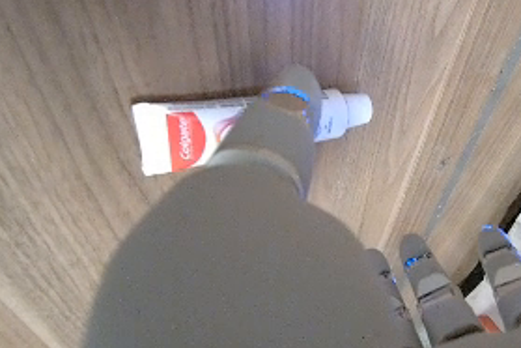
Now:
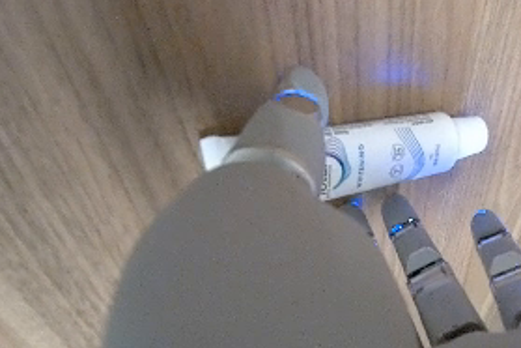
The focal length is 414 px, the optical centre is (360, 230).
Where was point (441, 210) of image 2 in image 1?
[339, 165]
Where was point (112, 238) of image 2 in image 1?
[51, 182]
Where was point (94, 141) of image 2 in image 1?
[39, 103]
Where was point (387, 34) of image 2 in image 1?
[290, 27]
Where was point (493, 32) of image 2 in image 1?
[378, 28]
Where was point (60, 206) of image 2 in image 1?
[6, 155]
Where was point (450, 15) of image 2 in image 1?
[342, 15]
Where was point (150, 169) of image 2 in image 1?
[87, 126]
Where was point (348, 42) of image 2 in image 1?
[257, 32]
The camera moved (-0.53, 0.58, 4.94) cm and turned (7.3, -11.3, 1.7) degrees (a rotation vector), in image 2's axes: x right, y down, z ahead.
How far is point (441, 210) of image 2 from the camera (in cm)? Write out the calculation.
Match in image 1: (339, 165)
Lens distortion: small, but non-square pixels can throw off triangulation
Depth by eye ≈ 24.3 cm
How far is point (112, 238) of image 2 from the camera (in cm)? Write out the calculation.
Match in image 1: (51, 182)
Lens distortion: small
With the camera's turn undone = (51, 182) rotated by (-7.3, 11.3, -1.7) degrees = (164, 244)
Shift in x = 164 - 112 = 52 px
Pixels from centre = 164 - 360 = -196 px
Depth = (focal length * move right - pixels from centre * move ahead) / shift = (414 * (-0.53) - (-196) * 4.94) / 52 = (-219.42 - (-968.24)) / 52 = 748.82 / 52 = 14.4 cm
